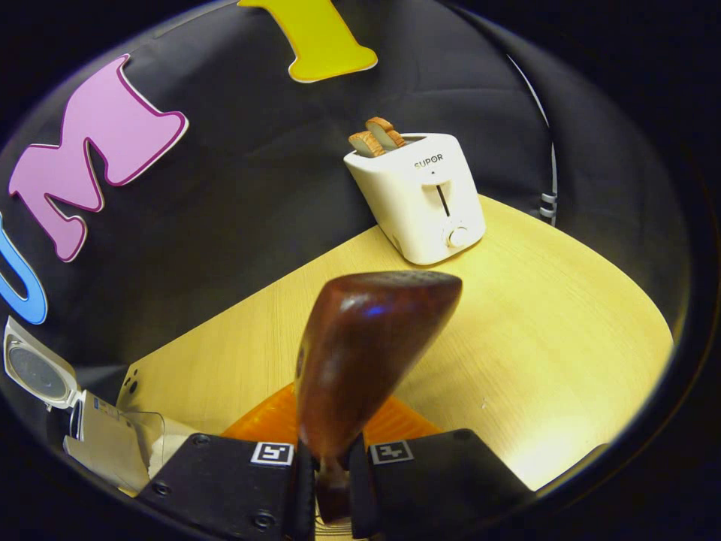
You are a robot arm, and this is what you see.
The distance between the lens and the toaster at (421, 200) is 23.3 cm.
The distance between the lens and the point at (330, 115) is 28.7 cm.
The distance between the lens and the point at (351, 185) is 38.9 cm.
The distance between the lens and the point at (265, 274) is 43.4 cm.
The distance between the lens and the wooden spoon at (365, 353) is 5.1 cm.
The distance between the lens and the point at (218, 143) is 24.1 cm.
